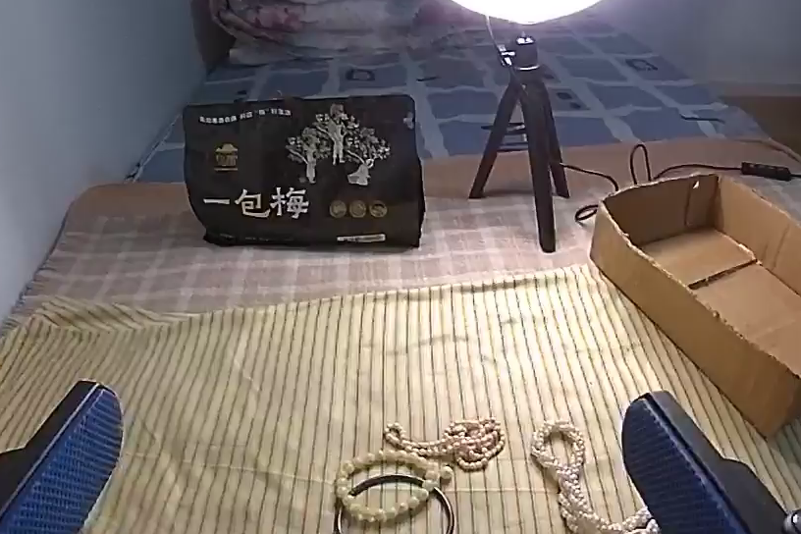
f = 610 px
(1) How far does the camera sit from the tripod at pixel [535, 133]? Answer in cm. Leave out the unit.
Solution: 56.9
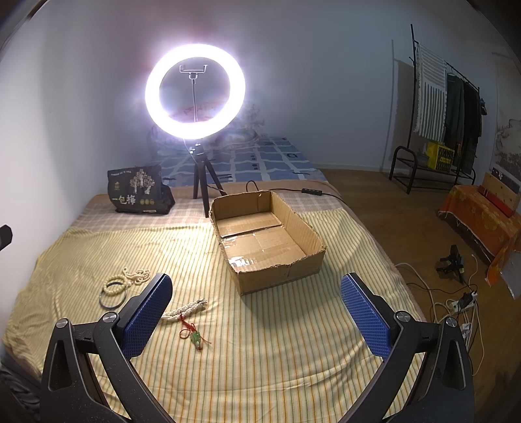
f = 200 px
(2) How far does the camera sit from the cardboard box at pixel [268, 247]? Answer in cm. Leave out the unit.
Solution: 42.9
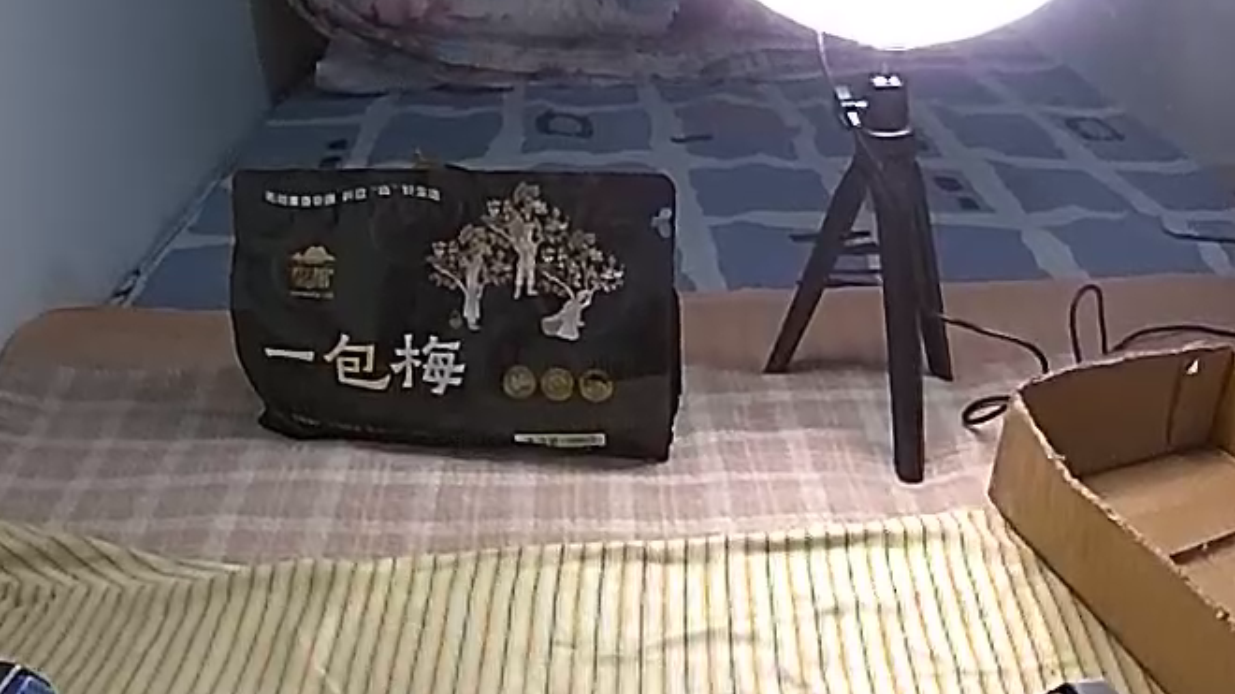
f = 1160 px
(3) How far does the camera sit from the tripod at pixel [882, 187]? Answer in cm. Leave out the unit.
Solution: 56.6
